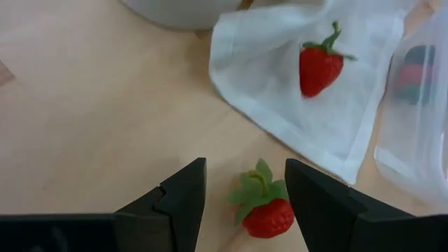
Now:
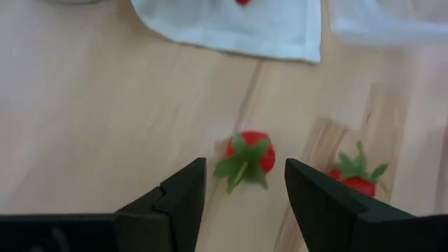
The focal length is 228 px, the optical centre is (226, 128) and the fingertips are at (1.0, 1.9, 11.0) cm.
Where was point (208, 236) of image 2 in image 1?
out of view
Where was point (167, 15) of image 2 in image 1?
[234, 75]
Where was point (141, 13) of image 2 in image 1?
[212, 65]
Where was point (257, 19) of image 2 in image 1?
[313, 116]
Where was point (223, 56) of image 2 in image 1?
[266, 137]
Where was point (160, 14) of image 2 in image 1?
[228, 72]
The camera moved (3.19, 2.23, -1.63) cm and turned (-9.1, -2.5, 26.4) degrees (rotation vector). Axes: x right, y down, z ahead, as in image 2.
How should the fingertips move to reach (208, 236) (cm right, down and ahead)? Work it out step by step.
Same point in image 1: out of view, so can't triangulate
Depth ≈ 15.4 cm
Right of the camera = (x − centre x) × depth ÷ focal length = (208 − 226) × 15.4 ÷ 228 = -1.2 cm
Down from the camera = (y − centre y) × depth ÷ focal length = (236 − 128) × 15.4 ÷ 228 = 7.3 cm
Offset = (right, down, depth) − fingertips = (-1.2, 7.3, 15.4) − (1.0, 1.9, 11.0) = (-2.2, 5.4, 4.4) cm
Would closing now pinch that exact spot? no
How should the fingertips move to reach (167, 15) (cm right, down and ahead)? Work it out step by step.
Same point in image 1: (234, 75)
Lens distortion: small
Corrected for the turn = (234, 75) rotated by (9.1, 2.5, -26.4) degrees = (210, 36)
Disparity in x = 210 − 167 = 43 px
Pixels from centre = 210 − 226 = -16 px
Depth = (focal length × move right − pixels from centre × move ahead) ÷ disparity = (228 × 3.19 − (-16) × (-1.63)) ÷ 43 = (727.32 − 26.08) ÷ 43 = 701.24 ÷ 43 = 16.3 cm
Right of the camera = (x − centre x) × depth ÷ focal length = (167 − 226) × 16.3 ÷ 228 = -4.2 cm
Down from the camera = (y − centre y) × depth ÷ focal length = (15 − 128) × 16.3 ÷ 228 = -8.1 cm
Offset = (right, down, depth) − fingertips = (-4.2, -8.1, 16.3) − (1.0, 1.9, 11.0) = (-5.2, -10.0, 5.3) cm
Would closing now pinch that exact spot? no
